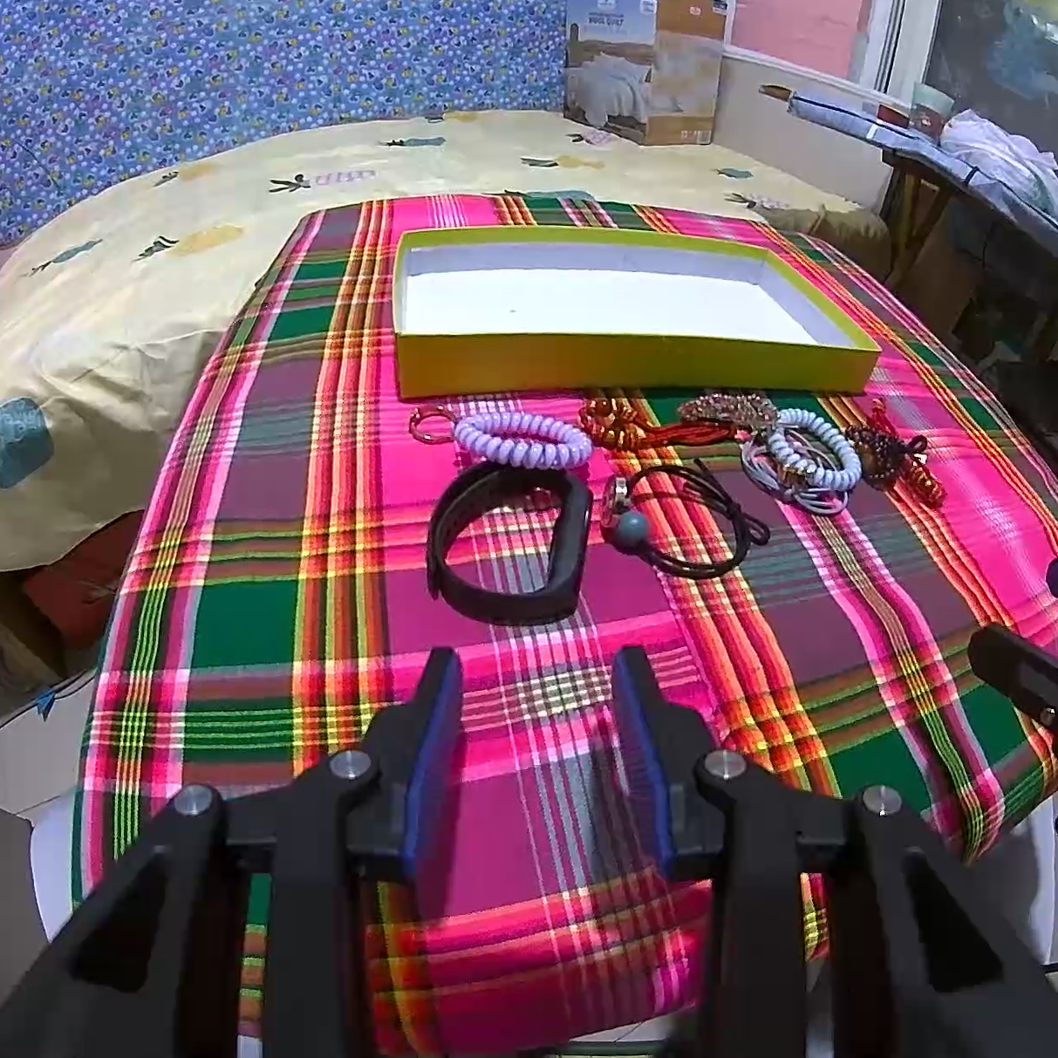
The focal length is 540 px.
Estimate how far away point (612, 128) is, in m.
1.262
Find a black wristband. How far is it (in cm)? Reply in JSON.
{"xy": [486, 485], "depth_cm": 19.4}
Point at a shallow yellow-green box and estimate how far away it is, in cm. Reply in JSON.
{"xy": [490, 308], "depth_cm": 30.0}
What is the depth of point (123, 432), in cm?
42.0
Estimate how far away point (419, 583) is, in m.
0.177
